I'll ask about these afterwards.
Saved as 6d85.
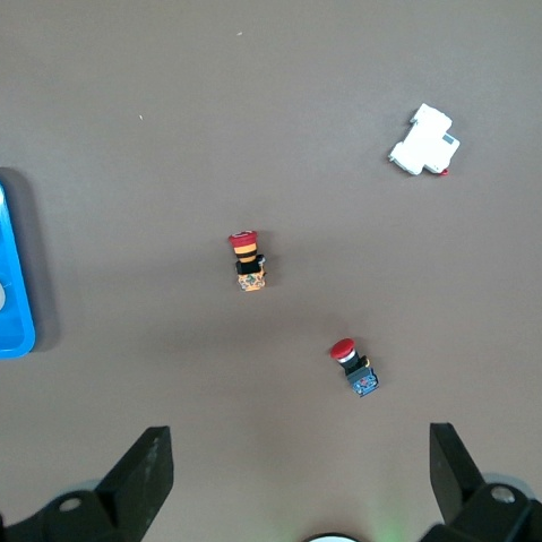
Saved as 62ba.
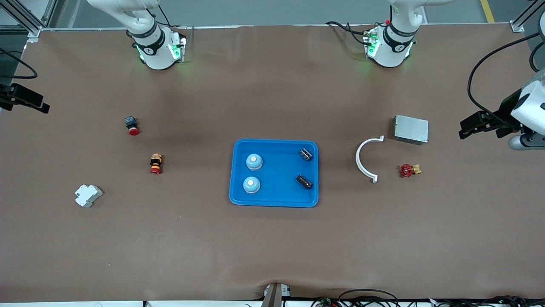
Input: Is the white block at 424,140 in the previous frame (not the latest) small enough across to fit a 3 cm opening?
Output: no
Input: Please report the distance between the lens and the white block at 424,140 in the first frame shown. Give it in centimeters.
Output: 53.7 cm
